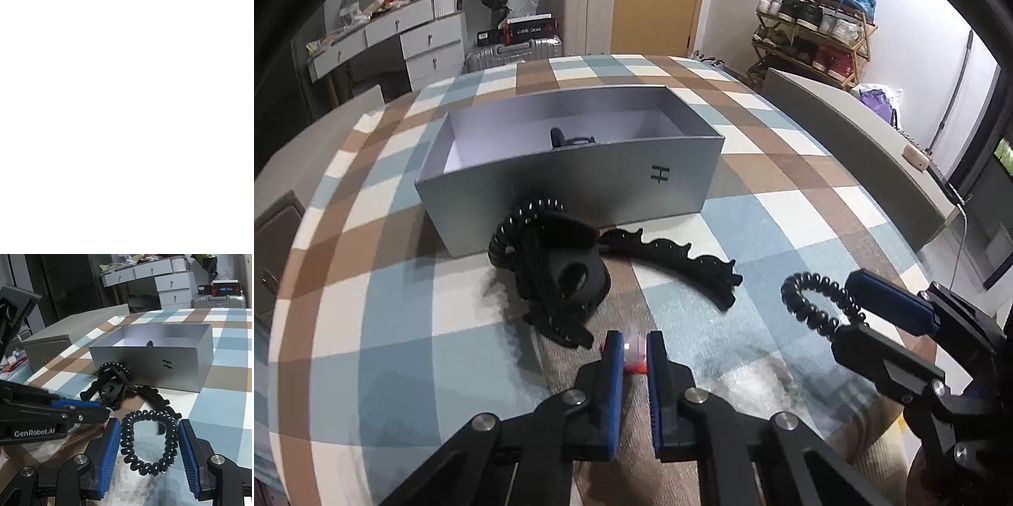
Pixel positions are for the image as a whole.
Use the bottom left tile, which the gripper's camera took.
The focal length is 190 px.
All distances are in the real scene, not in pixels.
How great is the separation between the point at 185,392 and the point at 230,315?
391mm

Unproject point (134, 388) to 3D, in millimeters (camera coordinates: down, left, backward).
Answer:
(12, -11, -253)

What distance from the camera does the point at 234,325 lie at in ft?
1.29

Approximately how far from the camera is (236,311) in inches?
19.41

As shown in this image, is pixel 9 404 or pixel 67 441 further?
pixel 67 441

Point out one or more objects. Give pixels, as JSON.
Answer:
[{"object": "black coil hair tie", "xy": [149, 444]}]

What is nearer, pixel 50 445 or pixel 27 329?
pixel 50 445

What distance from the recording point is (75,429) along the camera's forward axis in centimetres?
23.5

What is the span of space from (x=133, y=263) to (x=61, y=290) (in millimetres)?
1151

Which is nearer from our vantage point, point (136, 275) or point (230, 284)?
point (230, 284)

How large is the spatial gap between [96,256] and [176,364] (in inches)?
86.91

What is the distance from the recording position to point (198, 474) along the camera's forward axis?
68 millimetres

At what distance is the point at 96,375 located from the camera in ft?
1.15

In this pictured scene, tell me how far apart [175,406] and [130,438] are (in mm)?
113

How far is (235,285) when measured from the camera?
3.672 feet

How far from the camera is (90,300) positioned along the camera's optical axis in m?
2.07

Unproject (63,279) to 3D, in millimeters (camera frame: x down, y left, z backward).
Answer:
(-1303, 868, -2085)

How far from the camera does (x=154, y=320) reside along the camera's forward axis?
589 mm
